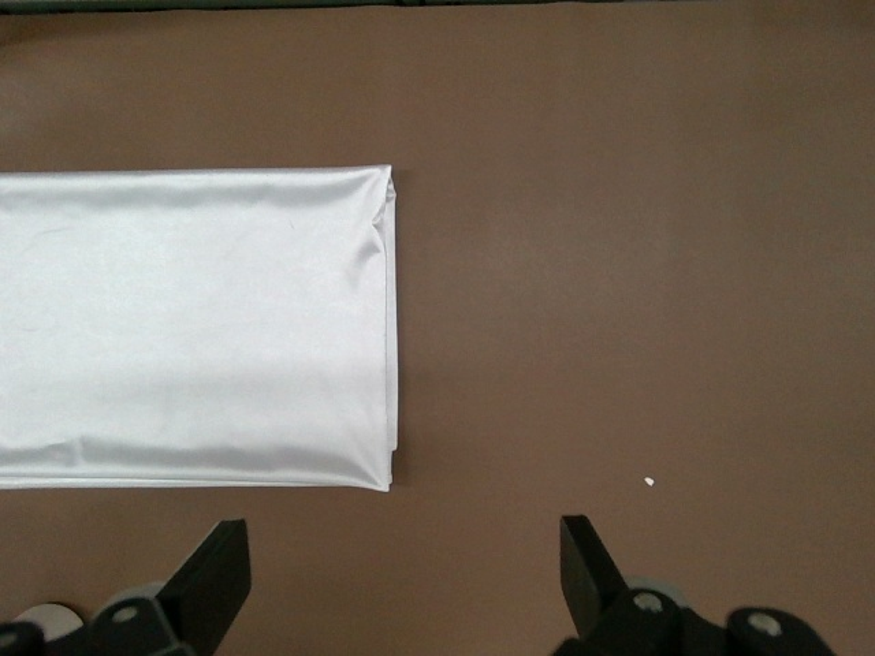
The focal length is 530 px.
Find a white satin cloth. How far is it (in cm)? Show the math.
Pixel: (198, 317)
Endpoints: (198, 171), (198, 484)
Apparent span = 484 - 171 = 313 px
Physical span: about 34.5 cm
Depth = focal length * physical span / apparent span = 530 * 34.5 / 313 = 58.4 cm
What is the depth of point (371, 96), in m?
0.574
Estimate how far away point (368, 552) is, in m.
0.588
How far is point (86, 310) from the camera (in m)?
0.586
